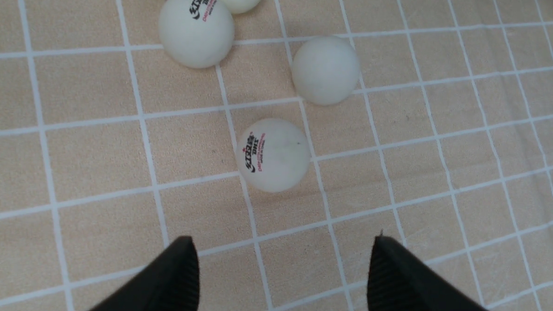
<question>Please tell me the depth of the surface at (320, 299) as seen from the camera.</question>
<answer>9.3 inches.</answer>
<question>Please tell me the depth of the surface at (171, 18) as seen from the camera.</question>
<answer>8.2 inches.</answer>
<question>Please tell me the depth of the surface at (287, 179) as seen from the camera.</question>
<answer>8.3 inches.</answer>
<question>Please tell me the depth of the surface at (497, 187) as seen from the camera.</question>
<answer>11.7 inches.</answer>
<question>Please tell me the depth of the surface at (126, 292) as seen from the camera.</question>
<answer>3.3 inches.</answer>
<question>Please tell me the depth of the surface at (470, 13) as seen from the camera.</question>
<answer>12.9 inches.</answer>
